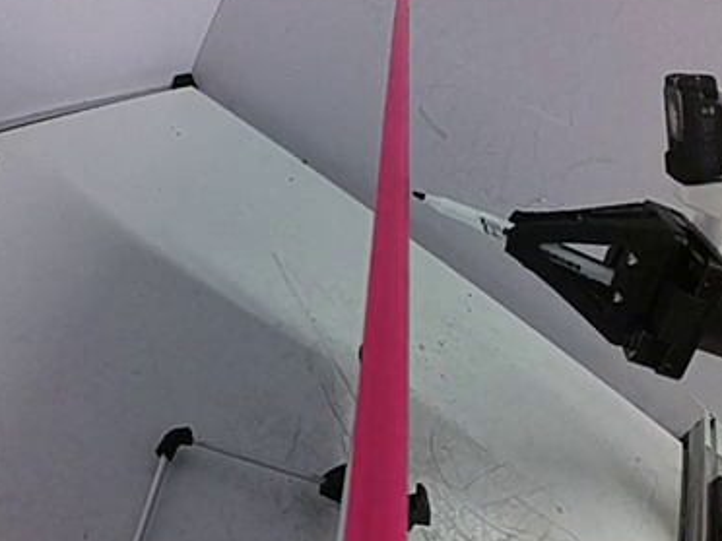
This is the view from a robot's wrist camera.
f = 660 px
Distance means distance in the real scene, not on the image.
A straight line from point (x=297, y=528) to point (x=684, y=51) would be five hundred thirty-seven millimetres long.
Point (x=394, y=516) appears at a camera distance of seventy-two millimetres.
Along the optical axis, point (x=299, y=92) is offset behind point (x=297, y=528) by three hundred seventy-one millimetres.
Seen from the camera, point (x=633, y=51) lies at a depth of five hundred eighty millimetres.
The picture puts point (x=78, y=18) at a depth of five hundred sixty-eight millimetres.
